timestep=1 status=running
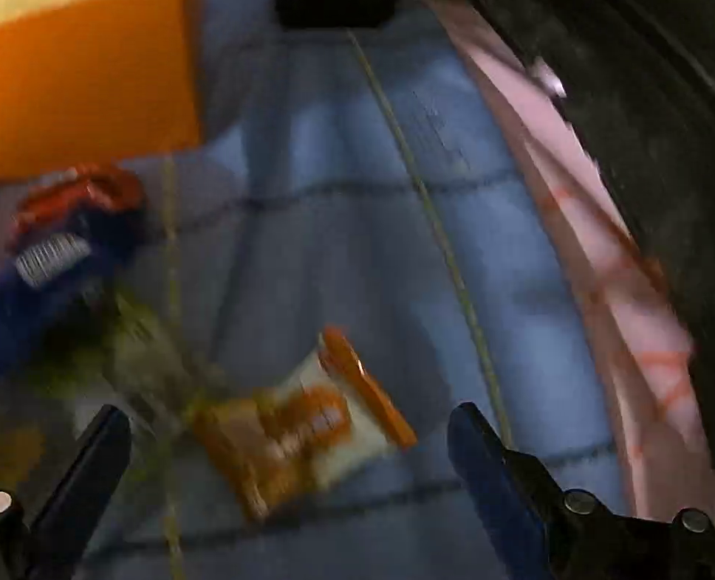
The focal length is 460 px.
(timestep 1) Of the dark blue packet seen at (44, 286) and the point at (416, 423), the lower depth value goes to the dark blue packet seen at (44, 286).
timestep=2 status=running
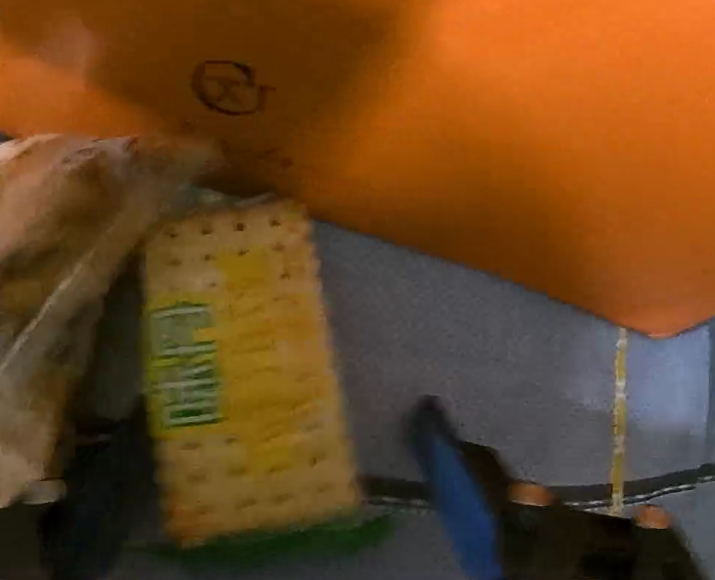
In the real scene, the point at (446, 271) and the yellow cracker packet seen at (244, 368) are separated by 0.074 m, point to point.
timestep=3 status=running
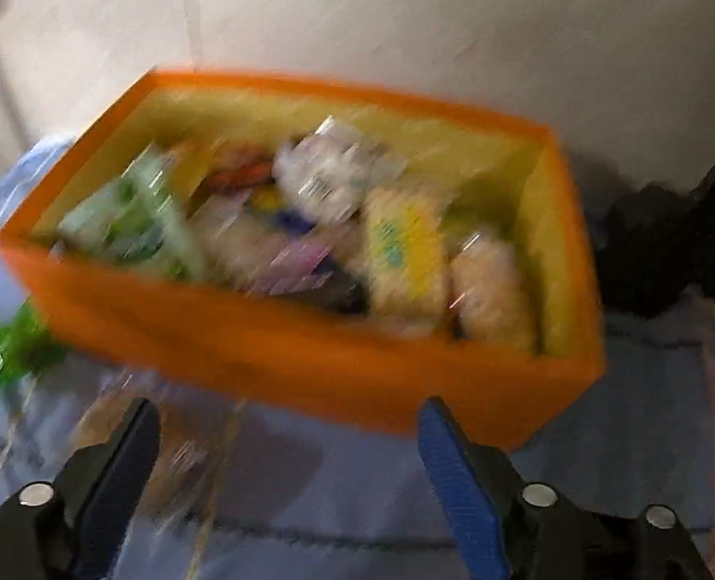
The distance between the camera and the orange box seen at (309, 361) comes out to 0.226 m.
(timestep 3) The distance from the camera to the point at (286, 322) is 0.203 m.
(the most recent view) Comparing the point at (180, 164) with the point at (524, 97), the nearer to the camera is the point at (180, 164).
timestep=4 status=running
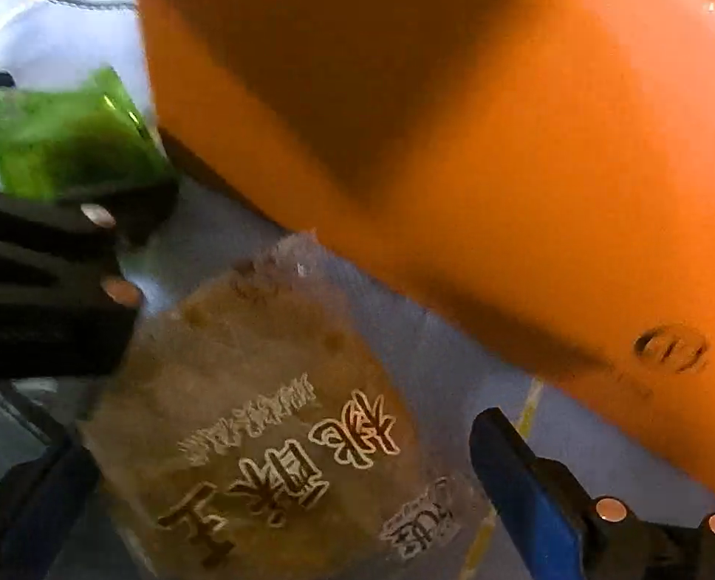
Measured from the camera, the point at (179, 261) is 0.133 m away.
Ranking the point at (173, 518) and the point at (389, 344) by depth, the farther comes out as the point at (389, 344).
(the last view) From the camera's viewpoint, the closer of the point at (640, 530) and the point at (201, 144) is the point at (640, 530).
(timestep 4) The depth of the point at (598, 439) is 0.137 m.
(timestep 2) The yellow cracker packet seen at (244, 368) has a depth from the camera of 0.108 m.
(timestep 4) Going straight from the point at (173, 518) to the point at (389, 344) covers 0.079 m.
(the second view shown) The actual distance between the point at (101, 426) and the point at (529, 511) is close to 0.108 m.
